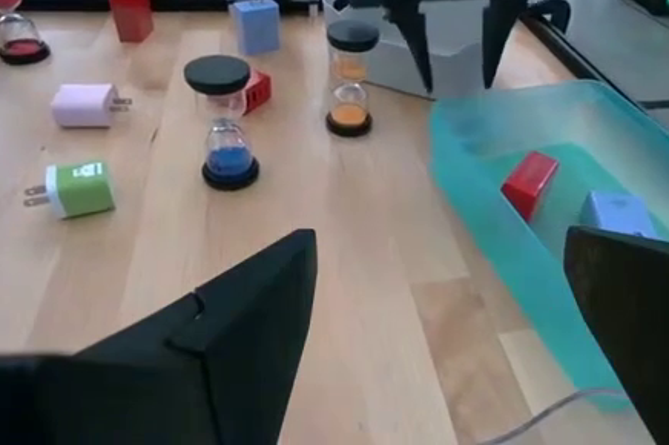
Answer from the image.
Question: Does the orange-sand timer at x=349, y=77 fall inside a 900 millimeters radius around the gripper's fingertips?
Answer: yes

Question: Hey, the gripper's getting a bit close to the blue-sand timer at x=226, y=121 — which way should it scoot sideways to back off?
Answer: right

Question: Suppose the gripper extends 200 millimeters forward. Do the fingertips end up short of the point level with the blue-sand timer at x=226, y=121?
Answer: yes

